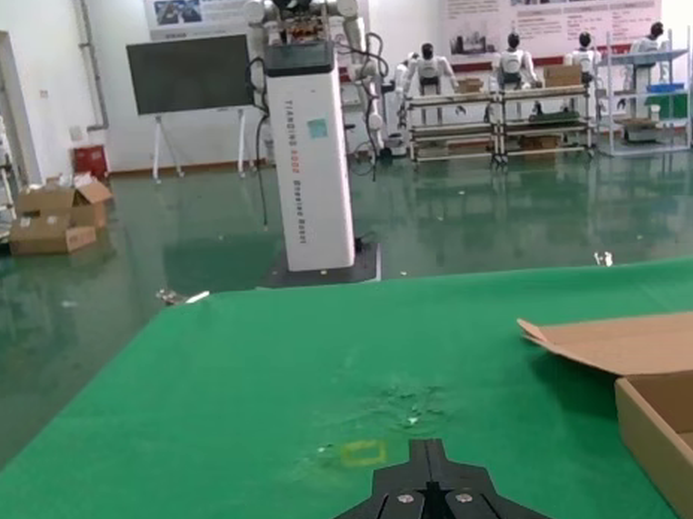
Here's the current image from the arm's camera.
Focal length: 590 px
Q1. I'd like to know the distance between the spot at 378,184 and the spot at 251,170. Measure in m. Return JSON.
A1. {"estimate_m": 1.92}

Q2. Give me the depth of the spot at 275,221. Measure in m. Return JSON.
A2. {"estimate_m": 4.68}

Q3. For this image, is the camera closer to the spot at 251,170 or not, when compared with the spot at 527,194? Return JSON.
A3. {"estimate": false}

Q4. What distance is the spot at 102,240 from the camera at, in m? Return JSON.
A4. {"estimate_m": 4.58}

Q5. Please estimate how far the spot at 527,194 lies from the spot at 102,240. Measure in m. Return JSON.
A5. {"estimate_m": 3.29}

Q6. Tell me how far into the scene the spot at 378,184 sits, measured from the camera. Measure in m. Return JSON.
A6. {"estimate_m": 5.16}

Q7. Is the spot at 511,400 or the spot at 539,134 the nearer one? Return JSON.
A7. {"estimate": "spot at 511,400"}

